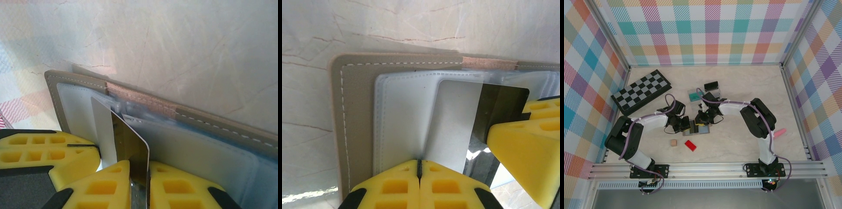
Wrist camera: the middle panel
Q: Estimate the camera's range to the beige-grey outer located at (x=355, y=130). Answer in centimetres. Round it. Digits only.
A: 7
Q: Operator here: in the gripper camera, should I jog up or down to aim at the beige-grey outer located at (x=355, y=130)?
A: up
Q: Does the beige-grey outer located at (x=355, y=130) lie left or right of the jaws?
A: left
